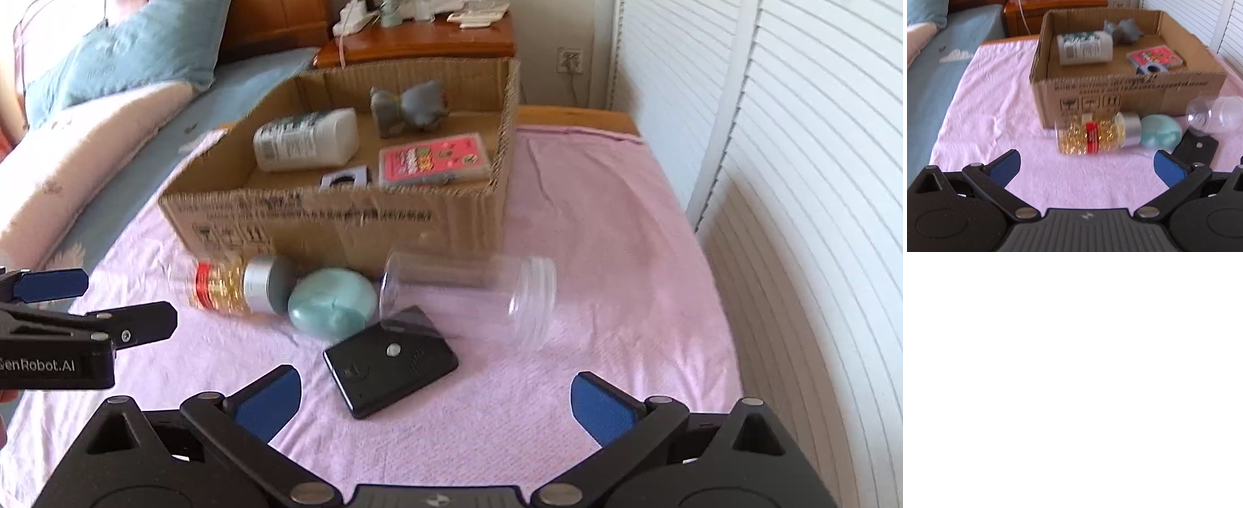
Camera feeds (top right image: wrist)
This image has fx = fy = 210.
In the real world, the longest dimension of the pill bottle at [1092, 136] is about 3.7 inches.
